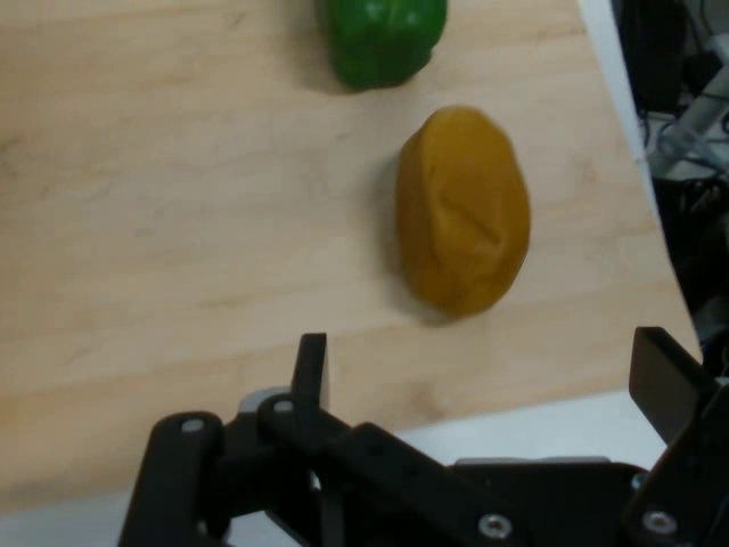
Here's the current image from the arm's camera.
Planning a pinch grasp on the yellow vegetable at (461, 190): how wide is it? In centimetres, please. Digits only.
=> 5.6
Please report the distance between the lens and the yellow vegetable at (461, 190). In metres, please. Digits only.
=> 0.276
